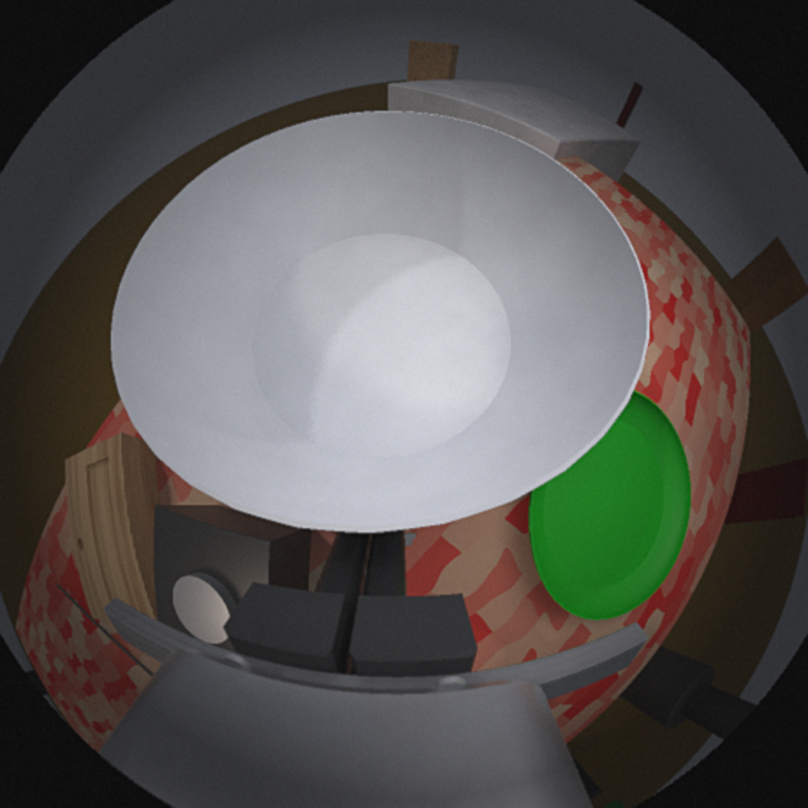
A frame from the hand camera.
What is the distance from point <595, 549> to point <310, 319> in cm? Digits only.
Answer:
25.5
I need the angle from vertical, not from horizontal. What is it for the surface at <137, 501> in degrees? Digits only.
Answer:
0
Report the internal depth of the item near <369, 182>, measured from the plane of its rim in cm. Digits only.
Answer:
10.4
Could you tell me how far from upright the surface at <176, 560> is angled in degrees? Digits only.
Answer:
90
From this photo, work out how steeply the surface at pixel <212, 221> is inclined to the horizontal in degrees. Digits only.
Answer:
80
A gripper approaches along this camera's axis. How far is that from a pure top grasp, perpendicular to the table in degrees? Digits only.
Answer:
17
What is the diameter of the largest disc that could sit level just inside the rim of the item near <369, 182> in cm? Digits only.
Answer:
23.7
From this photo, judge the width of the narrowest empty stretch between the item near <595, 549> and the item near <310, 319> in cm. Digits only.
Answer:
2.9
